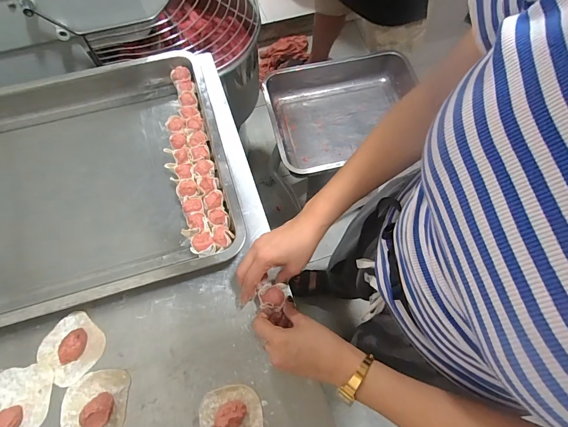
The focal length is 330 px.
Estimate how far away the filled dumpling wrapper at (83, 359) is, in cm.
43.1
